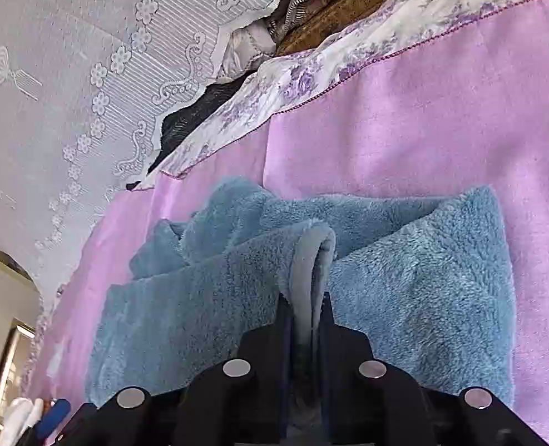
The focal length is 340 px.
(1) Depth-wise, the point at <207, 162> or the point at <514, 378>: which comes first? Reply in plain English.
Solution: The point at <514, 378> is closer to the camera.
(2) what depth is the point at <382, 366> at
Reply in plain English.
Solution: 77 millimeters from the camera.
(3) is the point at <33, 60> more distant from the lens than the point at <454, 297>
Write 1 for yes and 0 for no.
Solution: 1
